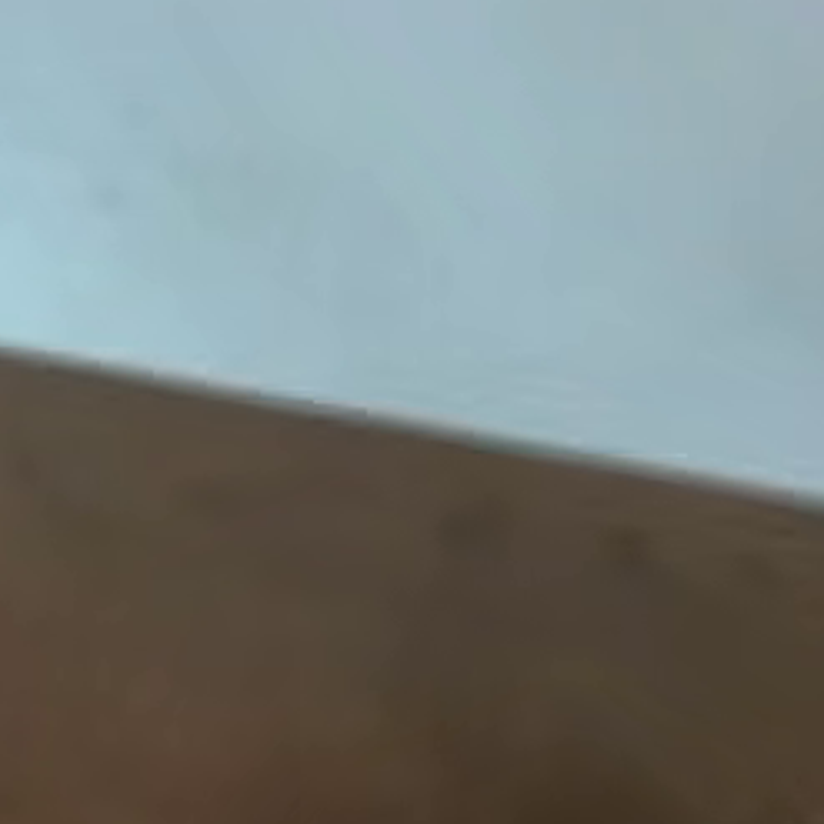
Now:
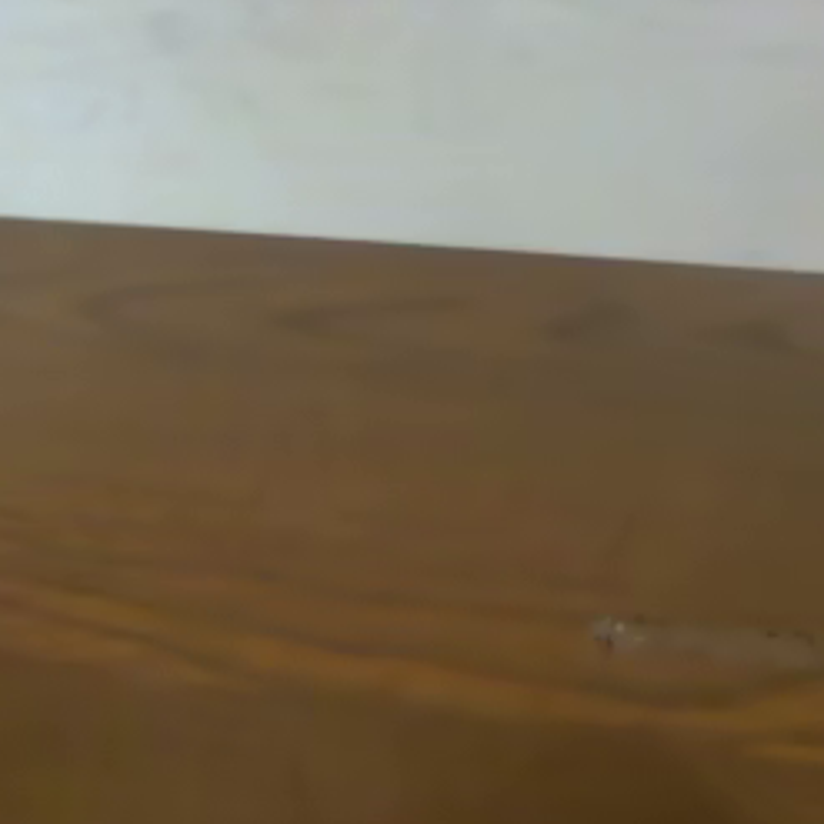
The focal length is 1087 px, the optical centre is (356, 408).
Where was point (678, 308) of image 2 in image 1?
[546, 510]
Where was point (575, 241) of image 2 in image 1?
[464, 422]
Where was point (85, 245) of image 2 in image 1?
[6, 375]
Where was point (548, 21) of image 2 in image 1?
[458, 239]
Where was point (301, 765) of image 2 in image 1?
out of view
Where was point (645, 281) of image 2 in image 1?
[521, 473]
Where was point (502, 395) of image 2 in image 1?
[378, 605]
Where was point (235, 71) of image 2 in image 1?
[164, 237]
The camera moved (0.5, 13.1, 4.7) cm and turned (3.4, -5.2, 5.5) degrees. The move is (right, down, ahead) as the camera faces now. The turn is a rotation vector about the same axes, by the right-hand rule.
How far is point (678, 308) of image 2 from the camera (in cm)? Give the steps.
In image 1: (546, 510)
Lens distortion: small
Corrected for the turn = (546, 510) rotated by (-3.4, 5.2, -5.5) degrees = (664, 554)
Disparity in y = 554 - 308 = 246 px
Pixels from centre = 554 - 408 = 146 px
Depth = (focal length * move down - pixels from centre * move ahead) / disparity = (1087 * 13.1 - 146 * 4.7) / 246 = (14239.7 - 686.2) / 246 = 13553.5 / 246 = 55.1 cm
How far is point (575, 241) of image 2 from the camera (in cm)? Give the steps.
In image 1: (464, 422)
Lens distortion: small
Corrected for the turn = (464, 422) rotated by (-3.4, 5.2, -5.5) degrees = (569, 472)
Disparity in y = 472 - 241 = 231 px
Pixels from centre = 472 - 408 = 64 px
Depth = (focal length * move down - pixels from centre * move ahead) / disparity = (1087 * 13.1 - 64 * 4.7) / 231 = (14239.7 - 300.8) / 231 = 13938.9 / 231 = 60.3 cm
